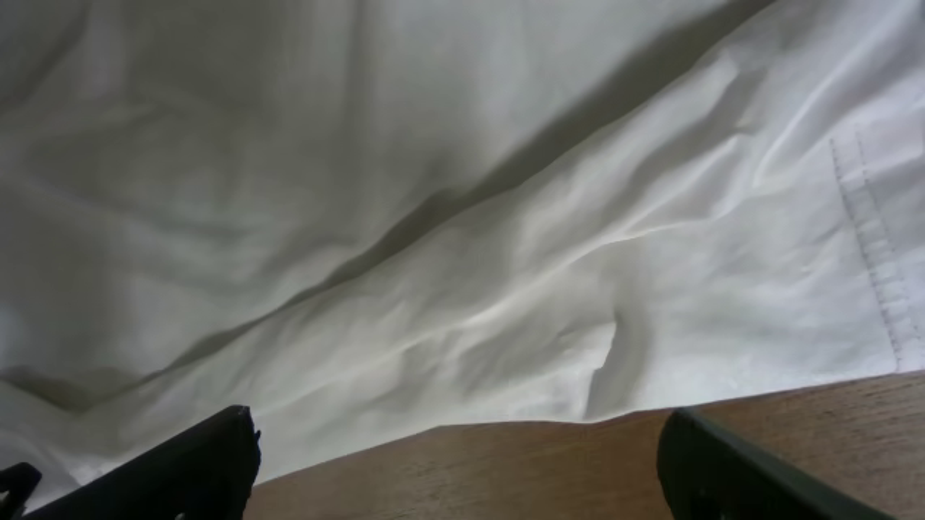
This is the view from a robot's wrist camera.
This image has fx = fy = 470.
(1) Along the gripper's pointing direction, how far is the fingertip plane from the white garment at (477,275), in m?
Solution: around 0.093 metres
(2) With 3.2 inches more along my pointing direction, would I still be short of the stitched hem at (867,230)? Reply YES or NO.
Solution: NO
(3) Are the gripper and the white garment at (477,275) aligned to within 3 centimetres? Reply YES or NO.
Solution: YES
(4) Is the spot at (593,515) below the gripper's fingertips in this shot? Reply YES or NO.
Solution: YES
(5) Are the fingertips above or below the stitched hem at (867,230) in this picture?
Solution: below
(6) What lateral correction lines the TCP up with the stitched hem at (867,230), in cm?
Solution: 12.4 centimetres right
